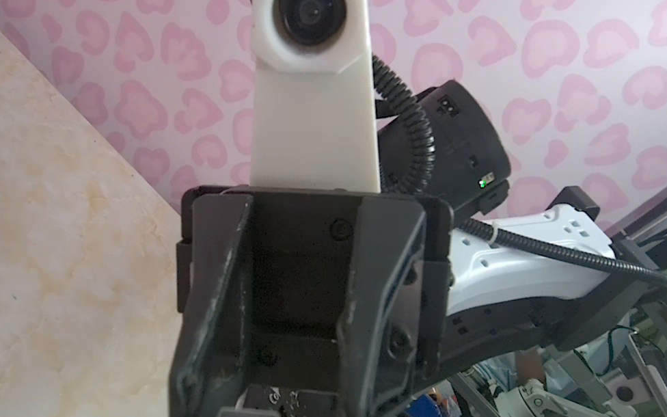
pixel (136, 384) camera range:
17.5in
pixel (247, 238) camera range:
5.8in
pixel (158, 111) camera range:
28.1in
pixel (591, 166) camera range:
28.3in
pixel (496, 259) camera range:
13.4in
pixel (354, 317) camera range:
4.3in
